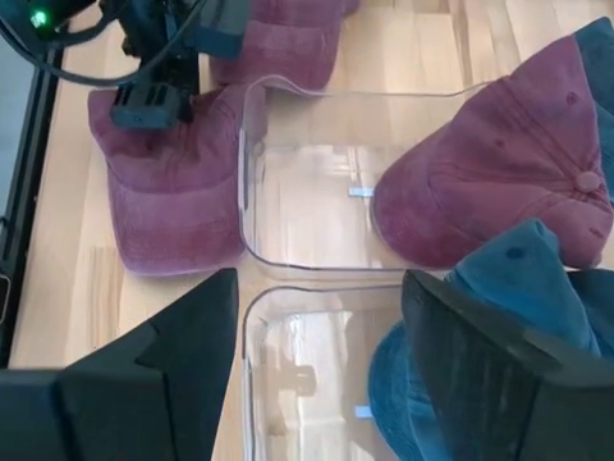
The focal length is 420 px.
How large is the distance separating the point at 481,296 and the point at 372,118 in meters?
0.29

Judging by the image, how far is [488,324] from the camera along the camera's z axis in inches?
3.04

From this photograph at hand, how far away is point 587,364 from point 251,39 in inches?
18.12

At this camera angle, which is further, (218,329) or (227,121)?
(227,121)

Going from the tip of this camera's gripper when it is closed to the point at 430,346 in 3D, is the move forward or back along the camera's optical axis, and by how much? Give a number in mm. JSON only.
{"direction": "back", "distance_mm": 18}

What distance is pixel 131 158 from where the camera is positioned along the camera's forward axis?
38.8 cm

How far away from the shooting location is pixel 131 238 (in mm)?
376

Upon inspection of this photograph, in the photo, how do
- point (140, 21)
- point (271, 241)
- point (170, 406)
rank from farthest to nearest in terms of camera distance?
point (271, 241), point (140, 21), point (170, 406)

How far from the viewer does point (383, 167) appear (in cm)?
47.1

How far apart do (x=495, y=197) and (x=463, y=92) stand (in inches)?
9.31

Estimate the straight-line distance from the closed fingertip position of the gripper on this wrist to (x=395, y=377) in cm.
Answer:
26.4

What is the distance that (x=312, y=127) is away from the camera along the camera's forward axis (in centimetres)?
47.6

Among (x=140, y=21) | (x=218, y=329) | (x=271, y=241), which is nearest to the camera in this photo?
(x=218, y=329)

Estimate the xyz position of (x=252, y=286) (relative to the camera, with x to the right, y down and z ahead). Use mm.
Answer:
(-54, 55, 413)

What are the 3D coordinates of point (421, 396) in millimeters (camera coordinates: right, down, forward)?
(72, 104, 267)

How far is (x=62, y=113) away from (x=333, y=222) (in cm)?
32.4

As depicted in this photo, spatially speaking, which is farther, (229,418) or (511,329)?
(229,418)

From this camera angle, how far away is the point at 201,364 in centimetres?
7.6

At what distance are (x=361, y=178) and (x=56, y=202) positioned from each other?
12.73 inches

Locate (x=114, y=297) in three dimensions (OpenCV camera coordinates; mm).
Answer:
(-187, 65, 394)

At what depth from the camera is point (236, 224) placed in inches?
15.37

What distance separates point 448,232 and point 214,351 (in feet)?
1.03

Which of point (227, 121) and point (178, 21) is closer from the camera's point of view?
point (178, 21)

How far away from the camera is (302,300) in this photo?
415mm

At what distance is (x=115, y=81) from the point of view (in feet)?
1.11

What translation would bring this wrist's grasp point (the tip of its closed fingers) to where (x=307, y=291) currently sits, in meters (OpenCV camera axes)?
(-0.003, 0.042, 0.308)

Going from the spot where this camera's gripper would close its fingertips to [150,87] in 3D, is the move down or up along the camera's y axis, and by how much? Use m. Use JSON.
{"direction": "up", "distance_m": 0.140}
